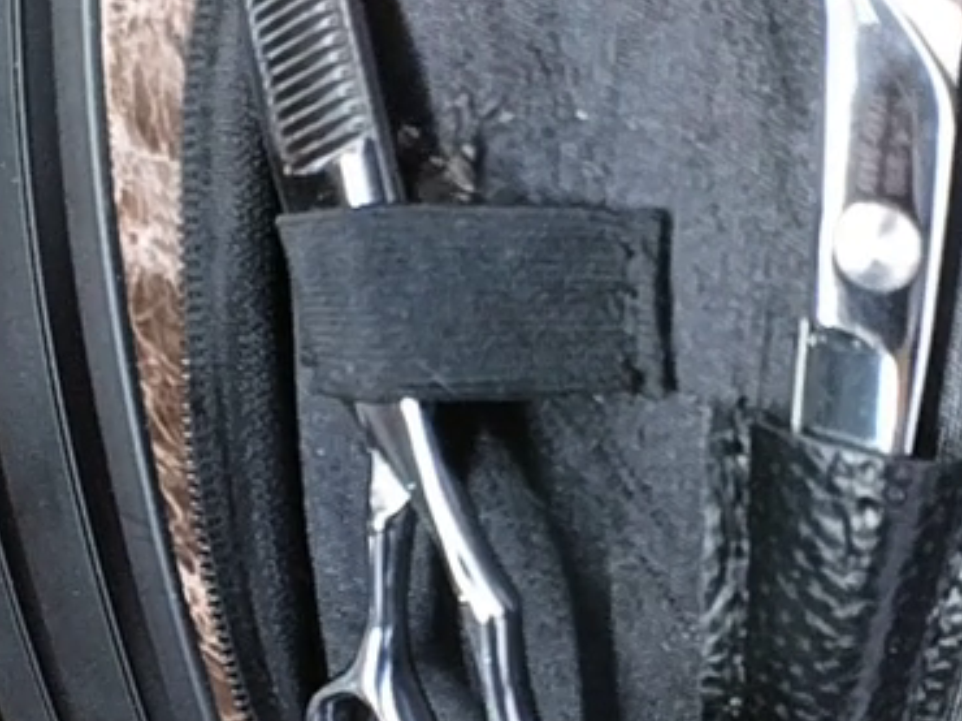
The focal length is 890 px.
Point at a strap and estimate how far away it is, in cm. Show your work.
Position in the image: (427, 303)
Edges: (295, 303), (666, 303)
Apparent size = 666 − 295 = 371 px
Real size ≈ 3.7 cm
Depth = focal length × real size ÷ apparent size = 890 × 3.7 ÷ 371 = 8.9 cm
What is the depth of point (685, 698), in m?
0.095
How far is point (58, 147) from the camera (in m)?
0.110
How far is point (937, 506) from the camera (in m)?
0.078
